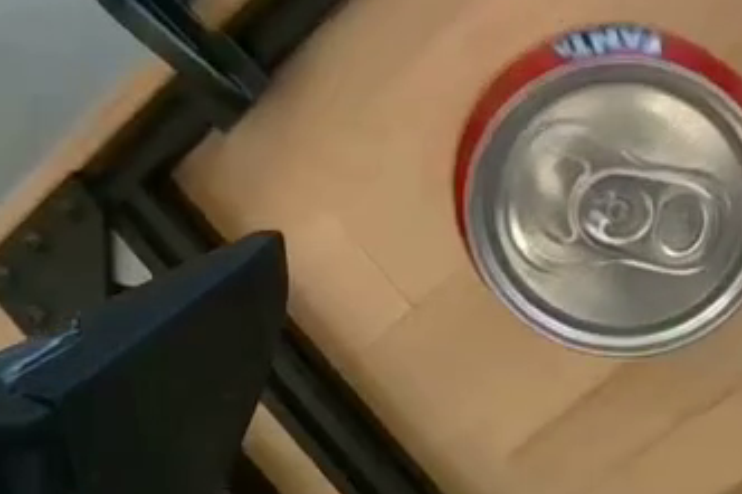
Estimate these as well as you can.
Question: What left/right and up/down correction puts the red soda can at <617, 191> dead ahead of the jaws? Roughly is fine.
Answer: 2 cm right, 0 cm up.

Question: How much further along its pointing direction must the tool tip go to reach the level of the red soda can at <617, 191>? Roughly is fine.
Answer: Approx. 2 cm.

